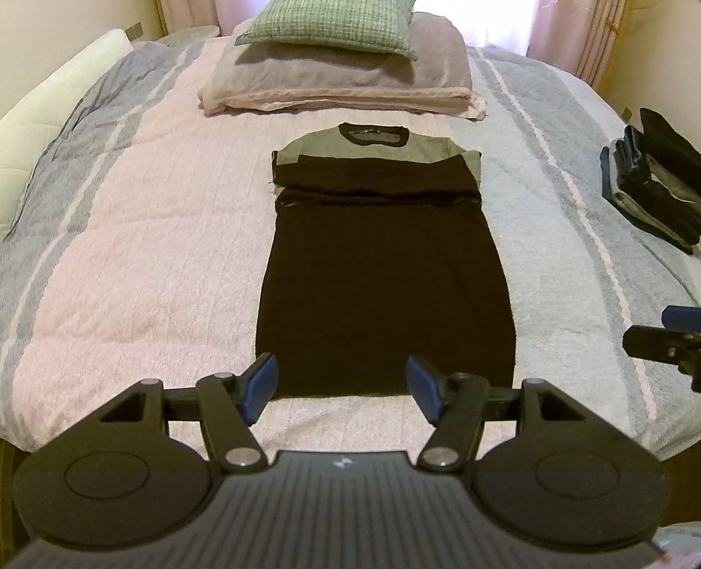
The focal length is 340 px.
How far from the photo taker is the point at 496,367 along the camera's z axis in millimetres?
416

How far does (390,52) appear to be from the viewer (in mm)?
648

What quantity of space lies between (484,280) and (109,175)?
0.835 m

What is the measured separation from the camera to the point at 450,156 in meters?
0.642

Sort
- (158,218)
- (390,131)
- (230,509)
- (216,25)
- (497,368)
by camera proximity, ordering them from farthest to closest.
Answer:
(216,25) > (390,131) > (158,218) > (497,368) > (230,509)

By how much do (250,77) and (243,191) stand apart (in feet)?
1.124

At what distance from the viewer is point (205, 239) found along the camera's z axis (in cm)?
53.2

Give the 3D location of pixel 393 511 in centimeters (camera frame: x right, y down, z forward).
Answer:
(0.7, 3.7, 4.6)

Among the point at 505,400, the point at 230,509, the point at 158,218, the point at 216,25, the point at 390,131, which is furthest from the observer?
the point at 216,25

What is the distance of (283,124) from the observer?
0.708 metres

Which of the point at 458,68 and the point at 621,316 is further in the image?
the point at 458,68

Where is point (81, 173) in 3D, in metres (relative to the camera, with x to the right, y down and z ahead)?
(-0.689, -0.288, 0.621)

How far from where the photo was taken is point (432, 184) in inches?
22.93

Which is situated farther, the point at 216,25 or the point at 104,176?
the point at 216,25

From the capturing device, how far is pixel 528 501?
0.142ft

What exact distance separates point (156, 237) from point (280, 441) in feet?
1.372

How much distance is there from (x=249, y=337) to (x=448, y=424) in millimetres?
406

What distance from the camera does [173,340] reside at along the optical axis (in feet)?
1.419

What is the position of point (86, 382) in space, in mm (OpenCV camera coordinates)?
(-410, 150, 386)

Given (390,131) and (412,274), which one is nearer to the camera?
(412,274)

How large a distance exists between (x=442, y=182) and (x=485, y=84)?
1.761 feet

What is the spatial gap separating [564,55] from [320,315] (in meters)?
1.911

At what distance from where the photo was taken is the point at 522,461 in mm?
54
